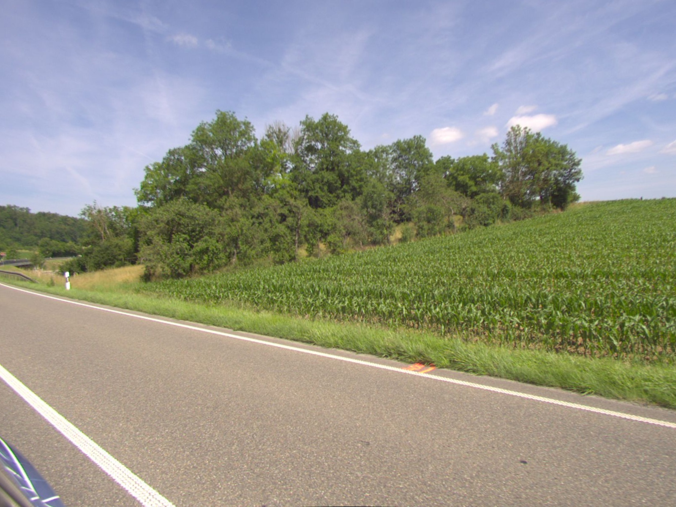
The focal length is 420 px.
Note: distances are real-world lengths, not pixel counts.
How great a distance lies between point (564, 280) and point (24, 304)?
20105mm

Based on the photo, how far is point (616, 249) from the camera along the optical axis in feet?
78.1

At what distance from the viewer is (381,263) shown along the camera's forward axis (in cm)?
2947

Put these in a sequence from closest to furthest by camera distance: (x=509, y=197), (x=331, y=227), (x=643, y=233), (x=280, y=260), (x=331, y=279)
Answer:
(x=331, y=279) < (x=643, y=233) < (x=280, y=260) < (x=331, y=227) < (x=509, y=197)

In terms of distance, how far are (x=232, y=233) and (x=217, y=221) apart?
214 inches

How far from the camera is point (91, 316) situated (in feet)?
39.5

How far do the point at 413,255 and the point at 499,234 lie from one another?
16411 mm

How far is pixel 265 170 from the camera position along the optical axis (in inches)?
2465

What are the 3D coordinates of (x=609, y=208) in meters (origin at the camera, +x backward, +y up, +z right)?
(-58.62, 6.20, 38.46)

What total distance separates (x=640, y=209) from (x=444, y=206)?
23185 millimetres

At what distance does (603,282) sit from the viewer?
14728 mm

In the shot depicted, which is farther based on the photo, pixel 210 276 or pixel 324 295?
pixel 210 276

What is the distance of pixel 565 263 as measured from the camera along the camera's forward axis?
2046cm

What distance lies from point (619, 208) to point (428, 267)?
47393mm

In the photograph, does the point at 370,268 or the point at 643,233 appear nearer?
the point at 370,268

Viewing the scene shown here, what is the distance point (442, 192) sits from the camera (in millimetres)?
54949

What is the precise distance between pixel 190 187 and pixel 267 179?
21.3 metres

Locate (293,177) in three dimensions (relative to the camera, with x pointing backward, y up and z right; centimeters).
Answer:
(-6138, 1075, -636)

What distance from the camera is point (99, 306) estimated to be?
580 inches

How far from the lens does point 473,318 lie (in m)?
11.3

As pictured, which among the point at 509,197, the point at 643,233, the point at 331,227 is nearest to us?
the point at 643,233

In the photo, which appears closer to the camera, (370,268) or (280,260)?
(370,268)

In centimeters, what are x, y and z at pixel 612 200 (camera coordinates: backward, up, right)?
(-7064, 877, 4703)
